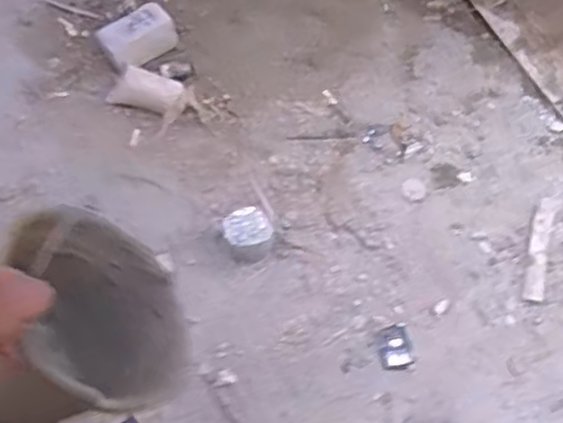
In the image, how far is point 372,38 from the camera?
196.1 centimetres

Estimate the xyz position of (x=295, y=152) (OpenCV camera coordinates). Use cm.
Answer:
(3.9, -16.0, 179.2)

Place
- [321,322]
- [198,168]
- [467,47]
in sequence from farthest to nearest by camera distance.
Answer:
[467,47]
[198,168]
[321,322]

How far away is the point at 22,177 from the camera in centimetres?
177.2

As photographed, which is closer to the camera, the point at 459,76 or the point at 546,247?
the point at 546,247

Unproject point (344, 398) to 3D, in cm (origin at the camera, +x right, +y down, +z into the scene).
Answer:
(14.3, 42.3, 146.5)

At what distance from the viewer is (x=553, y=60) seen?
192.7 cm

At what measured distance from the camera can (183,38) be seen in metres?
2.02

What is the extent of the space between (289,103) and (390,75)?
309mm

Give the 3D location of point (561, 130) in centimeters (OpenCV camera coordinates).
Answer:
(79.7, -23.2, 182.4)

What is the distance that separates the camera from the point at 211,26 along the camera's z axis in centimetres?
204.2

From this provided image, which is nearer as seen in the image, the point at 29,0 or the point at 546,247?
the point at 546,247

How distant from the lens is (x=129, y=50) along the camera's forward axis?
1905 mm

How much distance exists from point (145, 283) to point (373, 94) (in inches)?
43.27

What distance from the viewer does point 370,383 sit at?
1475 mm

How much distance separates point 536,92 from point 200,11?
1.05 m

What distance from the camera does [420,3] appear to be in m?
2.08

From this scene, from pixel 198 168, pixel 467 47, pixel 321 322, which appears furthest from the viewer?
pixel 467 47

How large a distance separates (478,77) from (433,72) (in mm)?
141

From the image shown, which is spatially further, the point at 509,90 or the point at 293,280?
the point at 509,90

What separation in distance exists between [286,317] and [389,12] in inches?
40.72

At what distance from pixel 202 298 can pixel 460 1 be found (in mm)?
1265

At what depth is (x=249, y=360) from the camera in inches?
59.53
